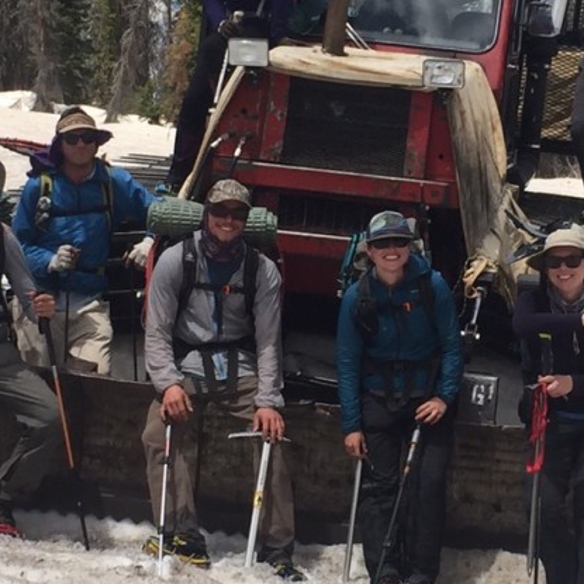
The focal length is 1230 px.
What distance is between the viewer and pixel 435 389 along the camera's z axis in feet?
20.2

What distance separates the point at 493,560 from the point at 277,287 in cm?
175

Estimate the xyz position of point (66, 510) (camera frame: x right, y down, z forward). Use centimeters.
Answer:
(-116, 113, 661)

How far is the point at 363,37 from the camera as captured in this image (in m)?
7.65

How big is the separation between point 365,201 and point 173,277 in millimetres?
1268

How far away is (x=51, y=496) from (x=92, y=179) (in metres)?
1.77

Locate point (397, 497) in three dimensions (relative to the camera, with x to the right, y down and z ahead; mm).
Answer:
(508, 983, 5951)

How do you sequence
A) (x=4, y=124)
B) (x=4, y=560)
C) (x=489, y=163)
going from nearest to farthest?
(x=4, y=560), (x=489, y=163), (x=4, y=124)

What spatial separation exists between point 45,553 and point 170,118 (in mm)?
26098

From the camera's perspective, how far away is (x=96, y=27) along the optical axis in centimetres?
4726

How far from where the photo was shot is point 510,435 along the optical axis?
614cm

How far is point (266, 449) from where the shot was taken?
239 inches

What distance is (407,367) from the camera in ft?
20.1

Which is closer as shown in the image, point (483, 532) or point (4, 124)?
point (483, 532)

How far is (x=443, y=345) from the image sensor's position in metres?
6.08

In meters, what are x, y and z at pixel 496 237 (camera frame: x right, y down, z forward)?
(1.13, -0.30, 6.77)

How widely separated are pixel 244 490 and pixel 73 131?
2187 mm

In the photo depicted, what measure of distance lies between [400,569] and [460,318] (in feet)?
5.33

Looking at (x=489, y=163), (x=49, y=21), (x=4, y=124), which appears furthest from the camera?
(x=49, y=21)

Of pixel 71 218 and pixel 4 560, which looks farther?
pixel 71 218

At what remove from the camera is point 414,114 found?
6737mm

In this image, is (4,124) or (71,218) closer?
(71,218)

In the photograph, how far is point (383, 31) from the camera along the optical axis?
25.2 ft
